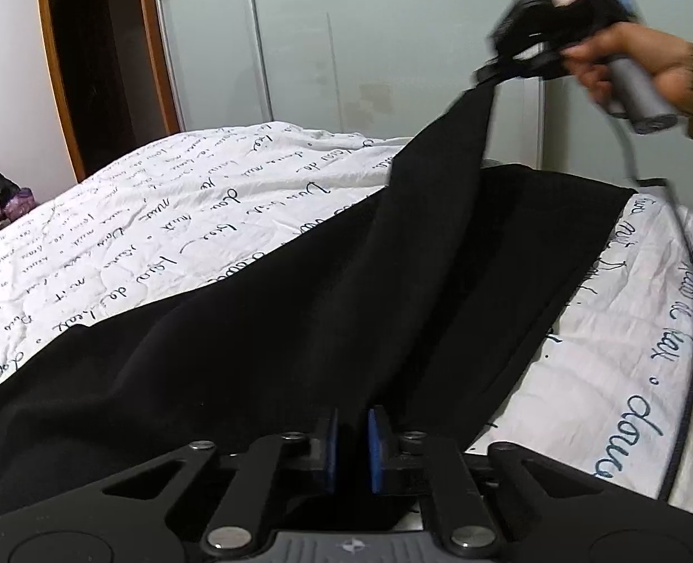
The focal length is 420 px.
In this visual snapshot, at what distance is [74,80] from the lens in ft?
7.067

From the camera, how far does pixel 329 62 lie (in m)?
0.851

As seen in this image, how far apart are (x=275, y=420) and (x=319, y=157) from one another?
0.369 metres

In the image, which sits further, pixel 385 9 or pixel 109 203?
pixel 385 9

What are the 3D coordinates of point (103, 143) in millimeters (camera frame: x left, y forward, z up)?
(1857, 2683, 1098)

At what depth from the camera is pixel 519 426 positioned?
0.148 meters

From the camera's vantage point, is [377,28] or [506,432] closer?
[506,432]

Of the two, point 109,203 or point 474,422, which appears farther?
point 109,203

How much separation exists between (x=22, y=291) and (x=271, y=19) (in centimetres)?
90.3

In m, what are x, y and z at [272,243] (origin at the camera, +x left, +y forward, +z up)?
(0.058, 0.323, 0.030)

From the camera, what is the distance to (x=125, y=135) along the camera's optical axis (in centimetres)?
303.6

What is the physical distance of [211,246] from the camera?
1.095ft

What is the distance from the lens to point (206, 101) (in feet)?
4.500

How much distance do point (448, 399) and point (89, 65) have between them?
3.289m

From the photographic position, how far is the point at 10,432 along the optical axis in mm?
153

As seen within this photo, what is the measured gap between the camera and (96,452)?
0.148m

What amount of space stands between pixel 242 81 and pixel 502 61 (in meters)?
1.025
